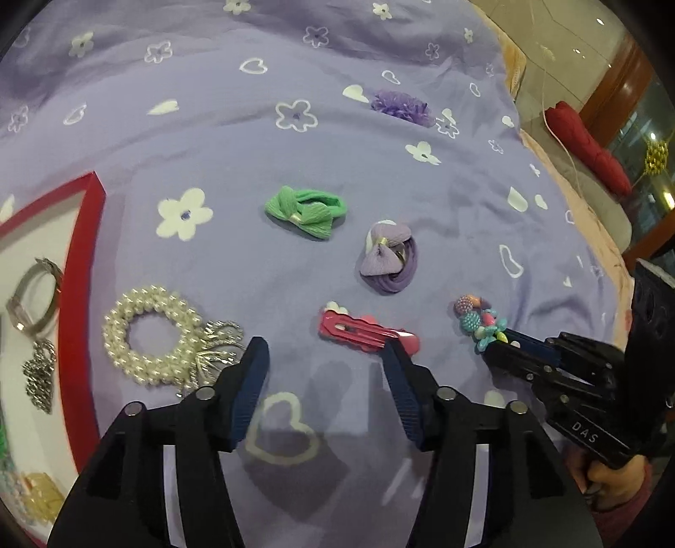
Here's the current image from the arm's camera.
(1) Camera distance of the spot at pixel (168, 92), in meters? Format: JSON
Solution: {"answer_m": 0.199}
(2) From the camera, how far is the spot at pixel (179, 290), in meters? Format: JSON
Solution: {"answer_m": 0.137}
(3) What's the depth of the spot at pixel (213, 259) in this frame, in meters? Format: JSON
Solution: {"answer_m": 0.150}
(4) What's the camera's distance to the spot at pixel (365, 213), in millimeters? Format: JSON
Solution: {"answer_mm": 192}
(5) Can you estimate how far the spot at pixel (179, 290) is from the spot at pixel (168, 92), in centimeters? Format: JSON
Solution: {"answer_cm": 24.3}
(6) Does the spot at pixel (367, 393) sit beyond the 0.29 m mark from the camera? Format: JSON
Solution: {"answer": false}
